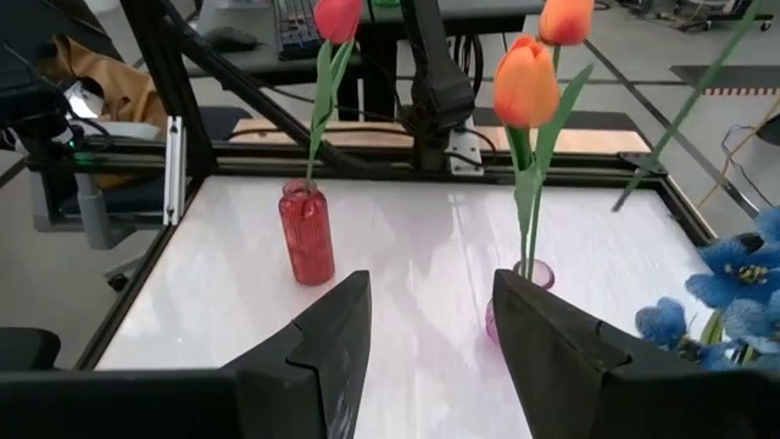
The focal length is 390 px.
To line up with the red vase at x=308, y=232, the gripper must shift left.
The approach depth from the fingertips to the red vase at x=308, y=232 is about 29.9 cm.
